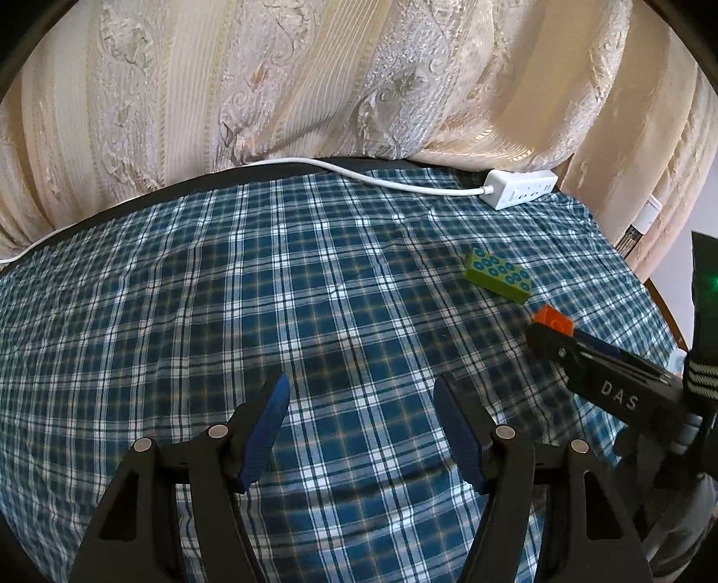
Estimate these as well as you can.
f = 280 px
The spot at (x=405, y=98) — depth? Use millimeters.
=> 219 millimeters
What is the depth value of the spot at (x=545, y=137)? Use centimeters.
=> 23.6 centimeters
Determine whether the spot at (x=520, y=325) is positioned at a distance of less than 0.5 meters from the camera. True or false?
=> true
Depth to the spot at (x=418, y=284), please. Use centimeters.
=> 21.2 centimeters
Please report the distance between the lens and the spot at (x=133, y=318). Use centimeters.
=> 16.5 centimeters
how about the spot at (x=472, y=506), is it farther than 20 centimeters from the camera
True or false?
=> false
